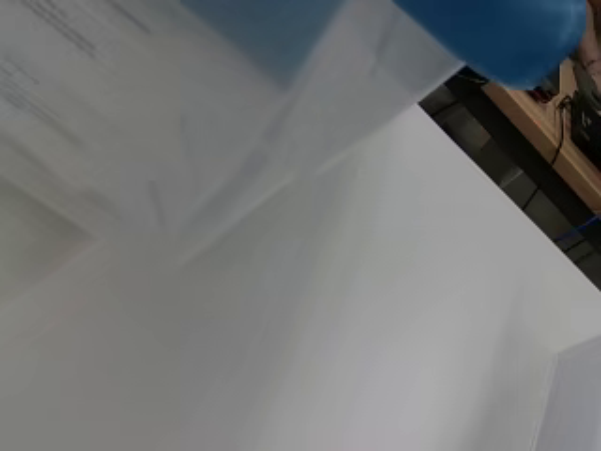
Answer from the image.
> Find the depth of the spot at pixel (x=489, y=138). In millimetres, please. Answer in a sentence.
The scene depth at the spot at pixel (x=489, y=138) is 1058 mm.
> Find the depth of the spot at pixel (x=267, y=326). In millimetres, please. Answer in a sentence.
The scene depth at the spot at pixel (x=267, y=326) is 309 mm.
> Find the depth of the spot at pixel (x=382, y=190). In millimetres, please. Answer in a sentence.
The scene depth at the spot at pixel (x=382, y=190) is 444 mm.
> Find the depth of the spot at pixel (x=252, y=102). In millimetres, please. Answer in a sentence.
The scene depth at the spot at pixel (x=252, y=102) is 171 mm.
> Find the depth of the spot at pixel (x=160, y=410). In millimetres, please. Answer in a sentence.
The scene depth at the spot at pixel (x=160, y=410) is 250 mm.
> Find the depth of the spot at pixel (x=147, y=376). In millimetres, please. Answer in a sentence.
The scene depth at the spot at pixel (x=147, y=376) is 255 mm.
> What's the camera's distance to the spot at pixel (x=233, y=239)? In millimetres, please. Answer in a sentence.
Seen from the camera, the spot at pixel (x=233, y=239) lies at a depth of 326 mm.
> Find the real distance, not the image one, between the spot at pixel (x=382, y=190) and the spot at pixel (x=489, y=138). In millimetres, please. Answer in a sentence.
The distance of the spot at pixel (x=382, y=190) from the spot at pixel (x=489, y=138) is about 689 mm.
